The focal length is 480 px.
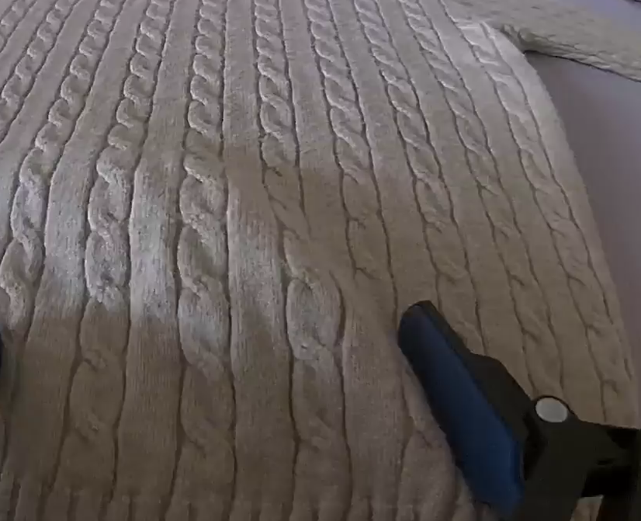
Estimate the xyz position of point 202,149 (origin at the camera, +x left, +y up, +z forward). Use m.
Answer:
(0.039, 0.037, 0.155)

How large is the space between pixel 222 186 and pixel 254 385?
0.197 ft

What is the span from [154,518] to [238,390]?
0.036 metres

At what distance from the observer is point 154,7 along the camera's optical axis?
0.719ft

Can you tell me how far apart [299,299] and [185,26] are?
0.538ft

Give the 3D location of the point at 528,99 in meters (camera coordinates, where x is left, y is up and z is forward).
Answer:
(-0.098, 0.067, 0.196)

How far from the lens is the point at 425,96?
19.6 cm

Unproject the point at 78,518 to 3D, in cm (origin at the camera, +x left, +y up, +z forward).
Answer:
(4.7, -5.9, 8.4)

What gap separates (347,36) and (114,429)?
0.203 meters

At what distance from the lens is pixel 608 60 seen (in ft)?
0.916

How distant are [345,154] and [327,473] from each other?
108mm

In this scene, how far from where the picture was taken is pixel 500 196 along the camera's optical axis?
0.542ft

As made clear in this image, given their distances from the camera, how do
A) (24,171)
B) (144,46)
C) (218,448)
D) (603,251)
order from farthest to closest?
(144,46) > (603,251) > (24,171) > (218,448)

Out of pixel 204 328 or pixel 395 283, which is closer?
pixel 204 328

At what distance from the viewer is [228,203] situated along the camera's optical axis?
0.134 meters

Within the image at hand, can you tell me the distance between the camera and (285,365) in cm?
11.2

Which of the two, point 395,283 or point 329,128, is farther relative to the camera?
point 329,128

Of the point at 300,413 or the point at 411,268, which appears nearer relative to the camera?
the point at 300,413

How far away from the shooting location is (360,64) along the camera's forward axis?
0.205m

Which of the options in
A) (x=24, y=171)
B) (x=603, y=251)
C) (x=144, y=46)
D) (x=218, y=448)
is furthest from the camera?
(x=144, y=46)

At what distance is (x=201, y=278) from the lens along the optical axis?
0.393 ft

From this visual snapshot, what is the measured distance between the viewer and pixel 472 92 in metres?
0.202
